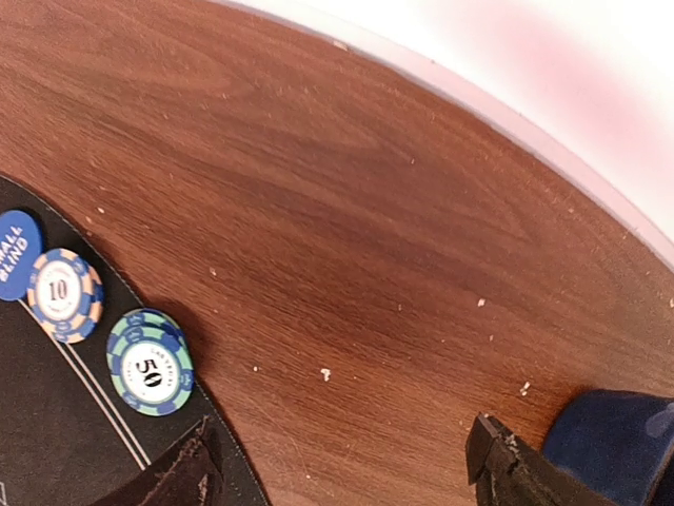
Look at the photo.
<question>Can you tell how far pixel (95, 366) is from the camera in m? No need to be exact.</question>
<answer>about 0.14 m</answer>
<question>How far off is pixel (41, 252) from whoever took this picture in m? No need to be exact.</question>
<answer>about 0.14 m</answer>
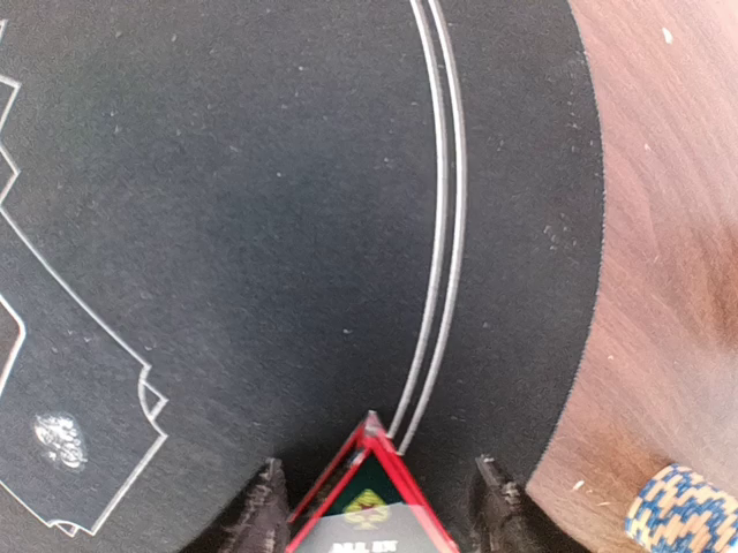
<question>Can you tell how far pixel (152, 366) is from the camera in m? No need to be exact.</question>
<answer>about 0.09 m</answer>
<question>How far off is pixel (221, 460) from whoever took this picture in m? No need to be exact.</question>
<answer>about 0.09 m</answer>
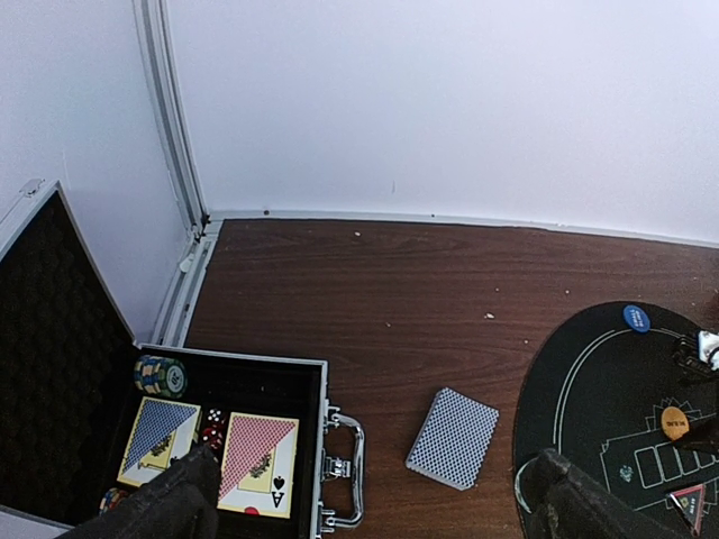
<question>Can you tell how far pixel (502, 380) is from the camera in m? No need to be exact.</question>
<answer>about 0.39 m</answer>
<question>How far off is pixel (235, 301) from whoever took this picture in m? No need to be exact.</question>
<answer>about 0.44 m</answer>
